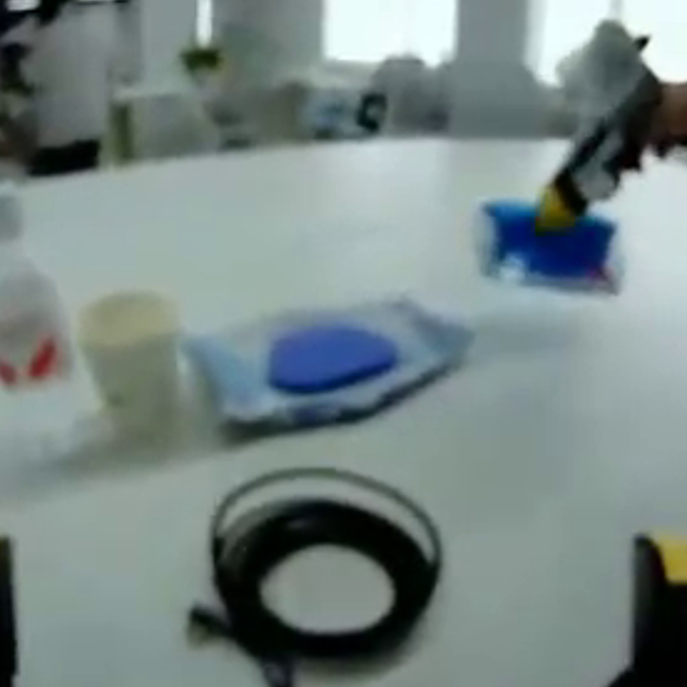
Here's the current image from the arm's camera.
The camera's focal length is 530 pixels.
After mirroring the image top-to-bottom, is the white paper cup on the left or right side?
left
From the camera's view, which side of the pale blue tissue pack faces away from the white paper cup, left or right, so a sideways reach there won't hit the white paper cup?
right
